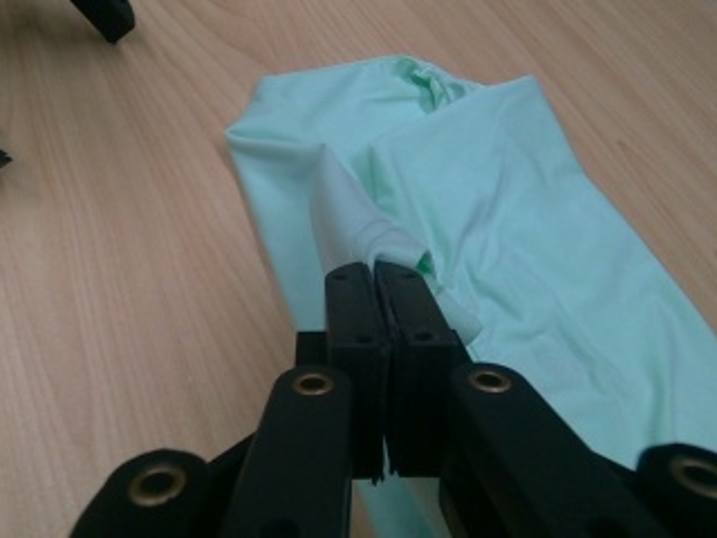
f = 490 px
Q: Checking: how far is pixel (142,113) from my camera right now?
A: approximately 21.8 cm
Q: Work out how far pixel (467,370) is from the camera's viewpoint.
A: approximately 7.7 cm
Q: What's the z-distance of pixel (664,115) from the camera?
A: approximately 30.0 cm
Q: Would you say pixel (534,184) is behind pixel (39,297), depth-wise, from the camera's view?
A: yep
